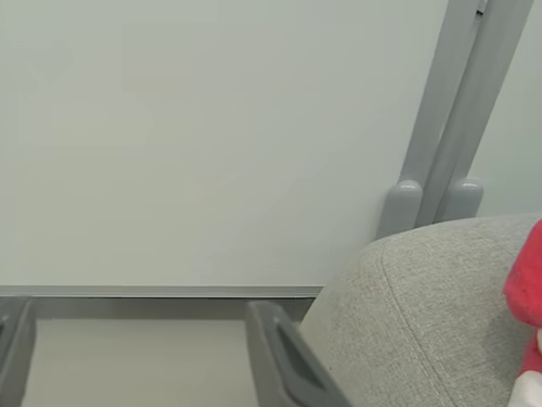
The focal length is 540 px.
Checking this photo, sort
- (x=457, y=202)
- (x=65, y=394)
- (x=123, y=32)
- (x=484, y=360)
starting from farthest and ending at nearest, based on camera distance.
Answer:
(x=457, y=202) → (x=65, y=394) → (x=123, y=32) → (x=484, y=360)

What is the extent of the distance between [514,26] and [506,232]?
305mm

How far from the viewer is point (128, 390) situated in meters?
0.633

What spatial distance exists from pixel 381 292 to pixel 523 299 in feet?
0.347

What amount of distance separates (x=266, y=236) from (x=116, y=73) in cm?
26.9

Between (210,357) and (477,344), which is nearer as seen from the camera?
(477,344)

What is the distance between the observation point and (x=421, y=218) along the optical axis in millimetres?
705

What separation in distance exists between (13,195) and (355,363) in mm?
452

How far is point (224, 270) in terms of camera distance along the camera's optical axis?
0.703 m

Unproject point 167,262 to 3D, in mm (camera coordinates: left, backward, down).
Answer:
(130, -683, 75)

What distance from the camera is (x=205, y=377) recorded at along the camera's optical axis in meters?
0.673

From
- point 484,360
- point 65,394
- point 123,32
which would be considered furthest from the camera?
point 65,394

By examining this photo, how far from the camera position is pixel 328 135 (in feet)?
2.077

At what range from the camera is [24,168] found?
0.582 metres

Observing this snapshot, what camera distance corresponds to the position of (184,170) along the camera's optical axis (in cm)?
62.2

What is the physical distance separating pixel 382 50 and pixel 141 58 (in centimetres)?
24.0

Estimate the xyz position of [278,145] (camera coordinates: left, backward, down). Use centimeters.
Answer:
(-0.6, -62.8, -6.2)

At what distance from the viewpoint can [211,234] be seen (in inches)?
26.50

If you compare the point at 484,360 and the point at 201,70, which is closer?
the point at 484,360

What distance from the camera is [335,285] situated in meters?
0.410

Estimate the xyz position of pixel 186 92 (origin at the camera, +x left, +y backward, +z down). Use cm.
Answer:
(8.8, -57.9, -11.7)

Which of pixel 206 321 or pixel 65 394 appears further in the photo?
pixel 206 321

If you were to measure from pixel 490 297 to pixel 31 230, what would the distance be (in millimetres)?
508
